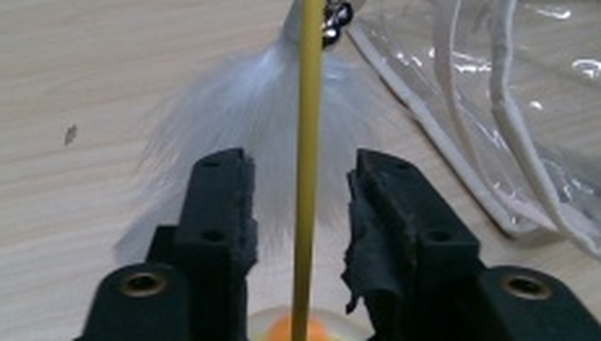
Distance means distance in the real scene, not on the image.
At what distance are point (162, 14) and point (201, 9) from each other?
3.0cm

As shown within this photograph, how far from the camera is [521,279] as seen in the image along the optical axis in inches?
2.90

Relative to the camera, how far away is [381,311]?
0.274ft

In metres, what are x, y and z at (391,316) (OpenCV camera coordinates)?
(0.013, 0.021, 0.082)

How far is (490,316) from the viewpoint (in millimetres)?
68

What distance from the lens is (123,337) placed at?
2.32 inches

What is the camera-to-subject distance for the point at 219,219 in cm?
8.0

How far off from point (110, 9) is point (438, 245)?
382 millimetres

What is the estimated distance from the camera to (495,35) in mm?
221

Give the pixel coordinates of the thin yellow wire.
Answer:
[305, 53]

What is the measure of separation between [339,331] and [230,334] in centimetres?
14.6

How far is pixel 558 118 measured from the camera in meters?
0.39

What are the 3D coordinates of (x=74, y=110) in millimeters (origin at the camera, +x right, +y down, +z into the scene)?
(-138, -36, 333)

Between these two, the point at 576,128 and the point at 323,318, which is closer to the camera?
the point at 323,318

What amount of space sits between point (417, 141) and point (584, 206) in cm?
9.9

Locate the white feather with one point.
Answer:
[248, 102]

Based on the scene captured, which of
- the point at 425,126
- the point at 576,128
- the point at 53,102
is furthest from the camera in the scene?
the point at 576,128

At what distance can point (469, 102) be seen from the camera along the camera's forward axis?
1.254ft

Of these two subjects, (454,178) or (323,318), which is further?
(454,178)
